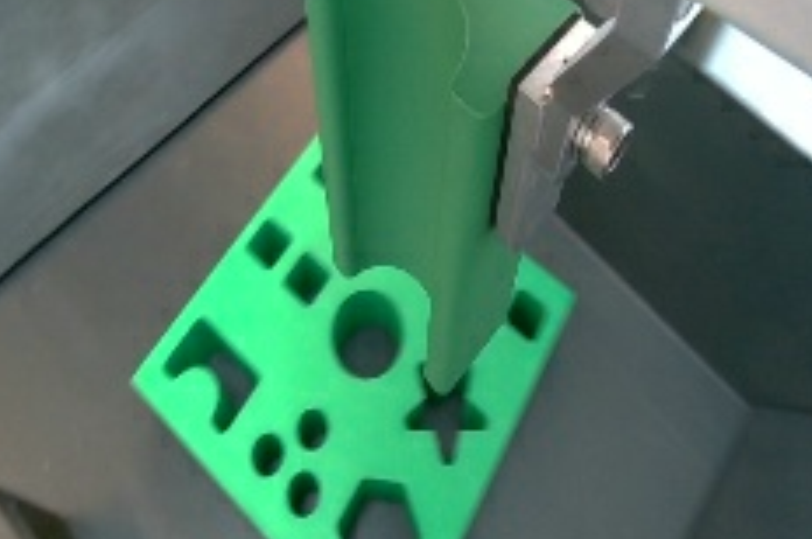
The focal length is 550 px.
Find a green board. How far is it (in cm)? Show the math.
Pixel: (260, 379)
Endpoints: (178, 317), (488, 480)
Size in the image = √((488 - 178)² + (480 - 317)²) = 350 px
True size ≈ 23.6 cm
Depth = focal length × true size / size in the image = 550 × 23.6 / 350 = 37.1 cm
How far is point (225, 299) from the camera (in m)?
0.41
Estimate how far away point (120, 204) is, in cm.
49.3
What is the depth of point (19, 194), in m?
0.46
